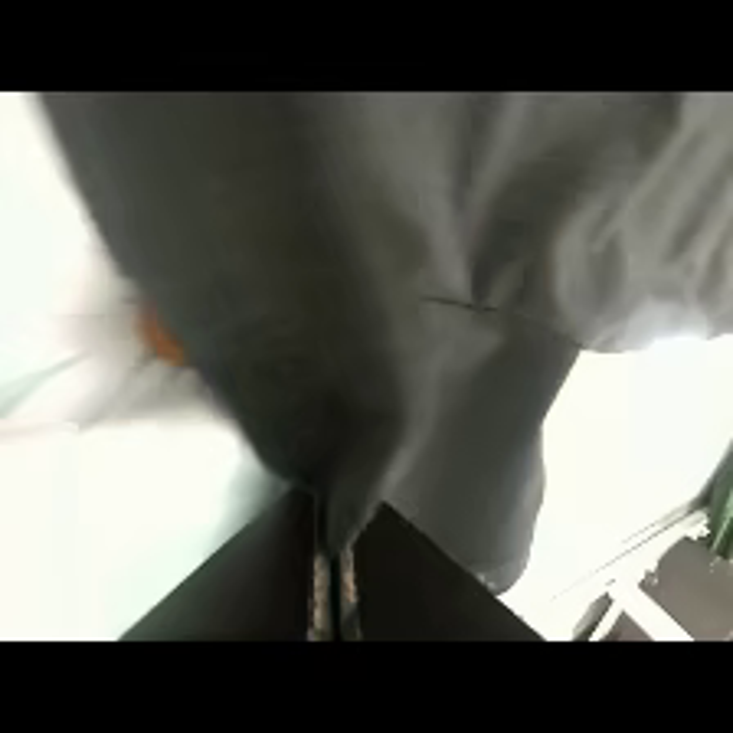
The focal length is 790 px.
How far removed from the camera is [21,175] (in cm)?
11.6

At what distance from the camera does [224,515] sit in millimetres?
192

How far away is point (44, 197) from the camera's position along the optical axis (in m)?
0.121

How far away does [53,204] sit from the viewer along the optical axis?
0.122 metres

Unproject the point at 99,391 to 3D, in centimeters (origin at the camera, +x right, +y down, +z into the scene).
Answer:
(-4.5, 0.2, 14.7)

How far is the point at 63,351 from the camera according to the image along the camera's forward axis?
0.450 ft

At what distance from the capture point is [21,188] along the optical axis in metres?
0.117

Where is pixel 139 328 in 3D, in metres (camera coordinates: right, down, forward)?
(-0.037, -0.009, 0.145)

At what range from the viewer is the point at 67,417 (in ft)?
0.474

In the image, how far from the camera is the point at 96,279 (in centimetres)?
13.4

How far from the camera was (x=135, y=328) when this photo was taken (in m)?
0.145
